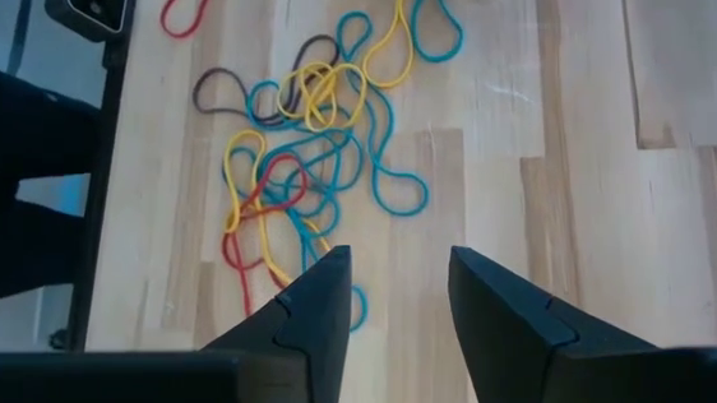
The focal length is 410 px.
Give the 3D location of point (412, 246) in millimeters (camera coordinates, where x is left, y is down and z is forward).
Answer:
(-31, 26, 238)

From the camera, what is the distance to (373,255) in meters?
0.24

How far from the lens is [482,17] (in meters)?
0.25

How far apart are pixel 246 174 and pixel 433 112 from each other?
0.429 ft

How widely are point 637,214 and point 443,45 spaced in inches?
5.67

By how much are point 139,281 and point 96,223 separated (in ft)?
0.22

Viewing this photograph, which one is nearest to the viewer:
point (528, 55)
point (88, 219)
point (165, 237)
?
point (528, 55)

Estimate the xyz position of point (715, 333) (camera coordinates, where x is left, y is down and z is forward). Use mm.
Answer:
(-161, 60, 183)

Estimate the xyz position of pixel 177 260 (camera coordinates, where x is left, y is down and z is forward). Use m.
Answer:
(0.126, 0.041, 0.293)

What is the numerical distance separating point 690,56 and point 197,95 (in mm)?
311

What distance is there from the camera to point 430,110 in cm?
24.9

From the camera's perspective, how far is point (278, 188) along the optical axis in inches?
10.79

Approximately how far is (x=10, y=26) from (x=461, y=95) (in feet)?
8.07

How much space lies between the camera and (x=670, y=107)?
20.5cm

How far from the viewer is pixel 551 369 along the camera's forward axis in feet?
0.20

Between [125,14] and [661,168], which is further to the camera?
[125,14]

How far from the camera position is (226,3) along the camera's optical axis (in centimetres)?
32.2

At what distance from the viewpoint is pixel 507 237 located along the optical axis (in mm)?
221

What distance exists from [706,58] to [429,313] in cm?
19.3

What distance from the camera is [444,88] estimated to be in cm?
24.9

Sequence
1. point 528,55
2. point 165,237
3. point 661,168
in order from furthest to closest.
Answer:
point 165,237 > point 528,55 > point 661,168

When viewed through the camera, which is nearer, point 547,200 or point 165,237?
point 547,200

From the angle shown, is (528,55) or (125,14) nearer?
(528,55)
